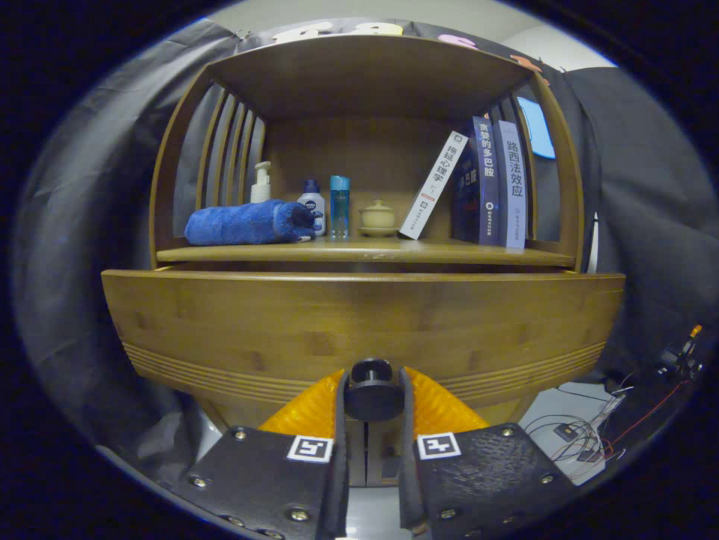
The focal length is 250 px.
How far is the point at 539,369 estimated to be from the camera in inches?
6.44

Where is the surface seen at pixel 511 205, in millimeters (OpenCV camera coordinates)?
(230, -116, 312)

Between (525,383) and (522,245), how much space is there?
250mm

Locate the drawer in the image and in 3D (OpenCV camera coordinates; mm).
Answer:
(362, 330), at (2, 47, 162)

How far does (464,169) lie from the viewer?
0.404 m

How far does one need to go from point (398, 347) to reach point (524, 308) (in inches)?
4.11

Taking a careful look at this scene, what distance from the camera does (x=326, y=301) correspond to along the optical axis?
159 millimetres

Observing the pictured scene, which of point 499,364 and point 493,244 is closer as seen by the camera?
point 499,364

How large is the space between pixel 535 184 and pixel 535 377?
332 millimetres

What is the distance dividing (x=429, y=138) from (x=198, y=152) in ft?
2.194

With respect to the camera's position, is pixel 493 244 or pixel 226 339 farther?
pixel 493 244

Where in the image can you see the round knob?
(371, 390)

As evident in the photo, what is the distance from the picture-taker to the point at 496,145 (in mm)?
318

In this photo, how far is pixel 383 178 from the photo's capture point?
55.9 centimetres

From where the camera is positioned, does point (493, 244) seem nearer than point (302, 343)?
No

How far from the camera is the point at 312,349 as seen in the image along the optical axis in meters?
0.166

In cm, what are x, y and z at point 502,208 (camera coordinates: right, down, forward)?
(22.3, -11.5, 32.8)

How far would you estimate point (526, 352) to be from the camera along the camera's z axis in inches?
6.32

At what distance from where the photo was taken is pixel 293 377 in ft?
0.557
